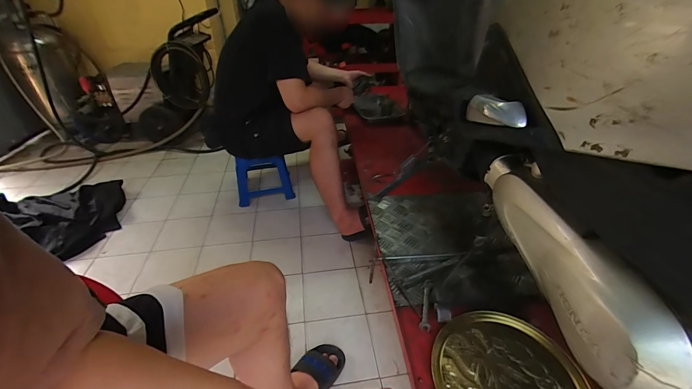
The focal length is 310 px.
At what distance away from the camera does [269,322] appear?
1.615ft

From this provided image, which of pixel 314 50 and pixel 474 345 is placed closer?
pixel 474 345

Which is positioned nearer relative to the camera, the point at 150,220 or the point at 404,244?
the point at 404,244

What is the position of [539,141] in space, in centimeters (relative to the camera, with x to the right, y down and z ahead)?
(23.1, -6.3, 37.1)

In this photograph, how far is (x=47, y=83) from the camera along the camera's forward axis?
190.5cm

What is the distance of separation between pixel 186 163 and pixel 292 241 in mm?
987

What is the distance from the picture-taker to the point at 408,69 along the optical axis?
3.557 ft

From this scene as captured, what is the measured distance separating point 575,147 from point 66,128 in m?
2.582

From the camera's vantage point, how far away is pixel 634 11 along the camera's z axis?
0.248 meters

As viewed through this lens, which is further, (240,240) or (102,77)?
(102,77)

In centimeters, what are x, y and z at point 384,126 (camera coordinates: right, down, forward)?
(18.2, -32.0, 147.4)

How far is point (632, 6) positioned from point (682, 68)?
0.065m

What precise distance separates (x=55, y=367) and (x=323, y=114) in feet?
3.126

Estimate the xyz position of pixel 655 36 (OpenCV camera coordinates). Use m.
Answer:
(0.236, -0.121, 0.238)

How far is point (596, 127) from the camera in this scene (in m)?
0.300

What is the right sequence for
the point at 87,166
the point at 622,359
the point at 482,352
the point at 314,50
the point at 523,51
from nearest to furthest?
the point at 622,359
the point at 523,51
the point at 482,352
the point at 87,166
the point at 314,50

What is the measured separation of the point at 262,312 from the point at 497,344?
45.5 cm

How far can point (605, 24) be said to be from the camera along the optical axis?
271 millimetres

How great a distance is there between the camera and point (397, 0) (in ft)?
3.336

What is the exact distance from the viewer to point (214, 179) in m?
1.692

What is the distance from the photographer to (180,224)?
1.400 meters

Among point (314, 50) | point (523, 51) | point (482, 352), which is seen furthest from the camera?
point (314, 50)
